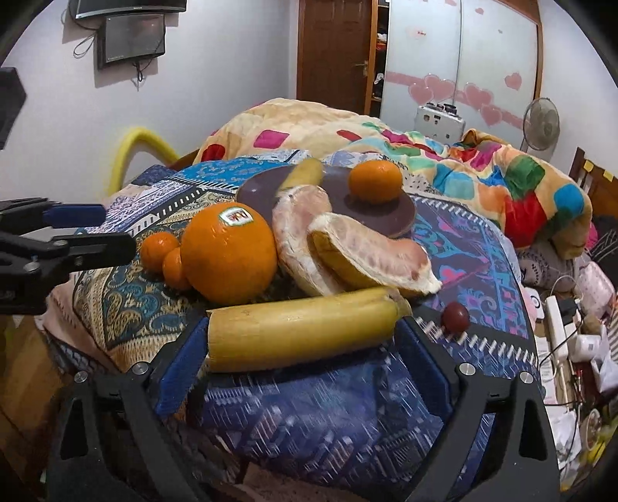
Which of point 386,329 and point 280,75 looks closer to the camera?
point 386,329

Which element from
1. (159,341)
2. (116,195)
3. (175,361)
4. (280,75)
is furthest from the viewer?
(280,75)

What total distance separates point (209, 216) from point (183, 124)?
1.551 meters

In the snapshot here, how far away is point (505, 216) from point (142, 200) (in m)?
0.727

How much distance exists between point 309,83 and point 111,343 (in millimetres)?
2924

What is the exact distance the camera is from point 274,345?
0.107 meters

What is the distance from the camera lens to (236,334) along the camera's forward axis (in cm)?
10.5

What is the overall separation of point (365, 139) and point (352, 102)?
84.81 inches

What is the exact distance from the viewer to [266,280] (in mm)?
144

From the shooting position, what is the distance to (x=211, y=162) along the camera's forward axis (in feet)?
1.265

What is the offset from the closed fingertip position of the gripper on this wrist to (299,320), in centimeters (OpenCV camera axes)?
(-0.2, -0.6, -1.6)

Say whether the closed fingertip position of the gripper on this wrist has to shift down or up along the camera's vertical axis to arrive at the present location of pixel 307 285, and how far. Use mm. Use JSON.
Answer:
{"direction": "up", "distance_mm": 19}

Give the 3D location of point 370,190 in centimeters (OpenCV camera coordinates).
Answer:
(7.2, -7.0, 23.8)

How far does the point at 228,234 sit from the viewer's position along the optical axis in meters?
0.125

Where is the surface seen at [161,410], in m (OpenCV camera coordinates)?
(-0.044, 0.048, 0.053)

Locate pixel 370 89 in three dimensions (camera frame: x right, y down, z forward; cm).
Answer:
(57.7, -139.5, 158.8)

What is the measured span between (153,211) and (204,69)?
5.246 ft

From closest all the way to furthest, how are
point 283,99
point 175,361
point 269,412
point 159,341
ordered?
point 175,361 → point 269,412 → point 159,341 → point 283,99

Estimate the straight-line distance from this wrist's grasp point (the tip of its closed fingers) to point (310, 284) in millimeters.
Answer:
26

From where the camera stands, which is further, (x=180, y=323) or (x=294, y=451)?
(x=180, y=323)

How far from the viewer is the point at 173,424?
3.65 inches

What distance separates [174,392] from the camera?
0.214 ft

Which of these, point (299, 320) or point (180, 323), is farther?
point (180, 323)

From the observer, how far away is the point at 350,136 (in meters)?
0.633

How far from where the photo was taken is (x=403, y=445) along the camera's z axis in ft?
0.279

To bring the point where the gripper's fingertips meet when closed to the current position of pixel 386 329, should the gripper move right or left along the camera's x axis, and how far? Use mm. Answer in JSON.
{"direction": "right", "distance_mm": 44}

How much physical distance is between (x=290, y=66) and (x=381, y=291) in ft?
9.831
